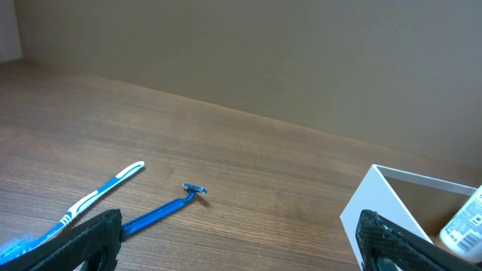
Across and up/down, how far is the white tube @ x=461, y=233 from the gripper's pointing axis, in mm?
290 to the right, 183 down
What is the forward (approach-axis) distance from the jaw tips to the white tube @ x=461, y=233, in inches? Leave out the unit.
6.3
